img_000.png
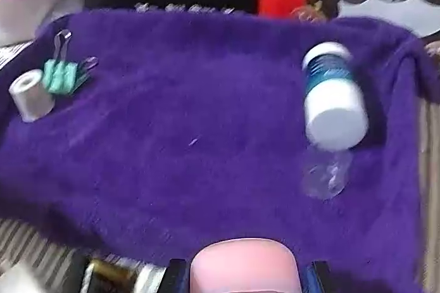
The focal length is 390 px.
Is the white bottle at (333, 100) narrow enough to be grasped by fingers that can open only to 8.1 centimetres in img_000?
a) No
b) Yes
b
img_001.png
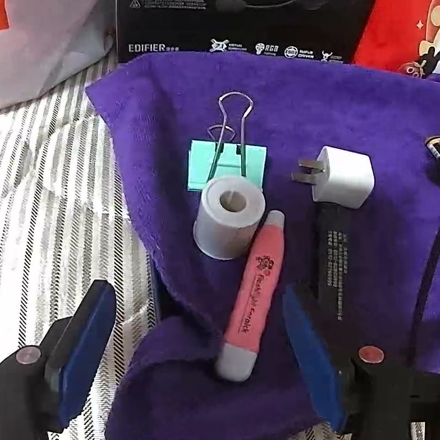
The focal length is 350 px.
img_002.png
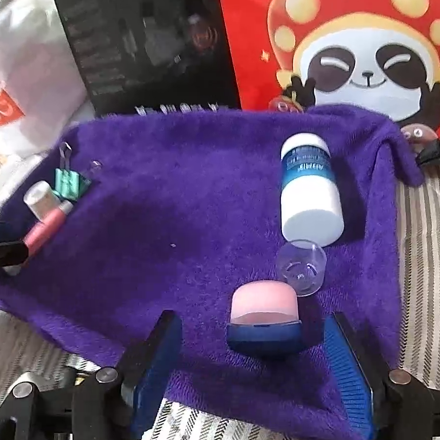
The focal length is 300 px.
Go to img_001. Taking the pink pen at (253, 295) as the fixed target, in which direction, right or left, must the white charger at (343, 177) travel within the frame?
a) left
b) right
a
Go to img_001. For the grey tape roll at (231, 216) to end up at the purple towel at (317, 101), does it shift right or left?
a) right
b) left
a
